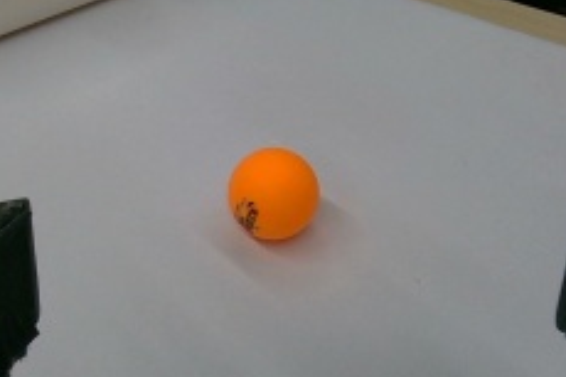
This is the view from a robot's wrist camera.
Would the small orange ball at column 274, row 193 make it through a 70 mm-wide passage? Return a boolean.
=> true
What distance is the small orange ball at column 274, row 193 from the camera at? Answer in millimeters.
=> 219 mm
